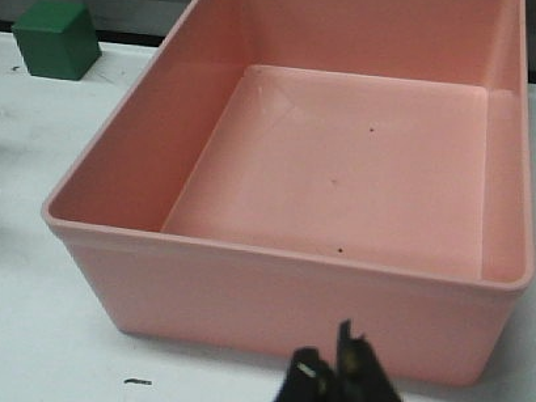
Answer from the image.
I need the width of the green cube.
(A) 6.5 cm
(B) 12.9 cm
A
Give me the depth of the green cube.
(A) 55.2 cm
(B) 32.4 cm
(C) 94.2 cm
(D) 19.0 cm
A
